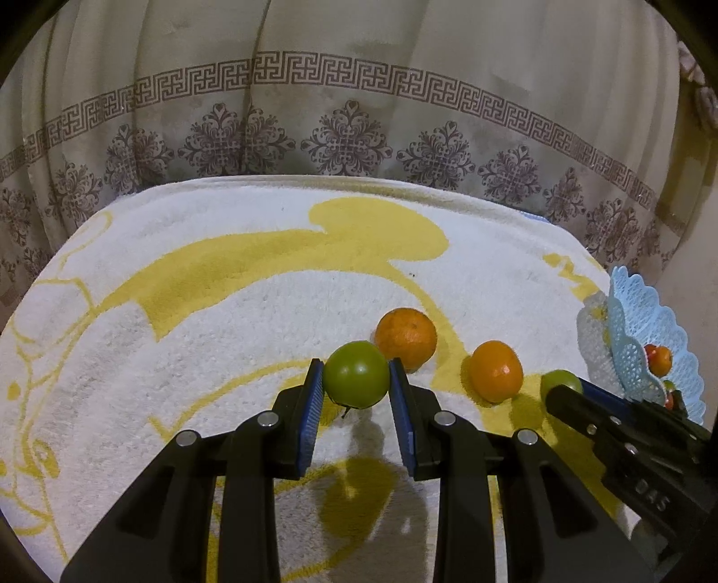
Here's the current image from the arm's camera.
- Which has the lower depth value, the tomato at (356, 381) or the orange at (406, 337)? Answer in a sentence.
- Of the tomato at (356, 381) and the orange at (406, 337), the lower depth value goes to the tomato.
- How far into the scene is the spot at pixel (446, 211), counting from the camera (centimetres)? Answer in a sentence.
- From the lens, the spot at pixel (446, 211) is about 34.6 cm away.
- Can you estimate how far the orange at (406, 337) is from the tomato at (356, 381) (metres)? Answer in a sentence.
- The distance from the tomato at (356, 381) to the orange at (406, 337) is 0.060 m.
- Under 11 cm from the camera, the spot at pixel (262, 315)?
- no
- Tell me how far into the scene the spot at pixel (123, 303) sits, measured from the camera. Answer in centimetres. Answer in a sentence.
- The estimated depth of the spot at pixel (123, 303) from the camera is 15.7 cm.
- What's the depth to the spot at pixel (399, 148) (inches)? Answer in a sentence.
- From where the picture was taken, the spot at pixel (399, 148) is about 15.1 in away.
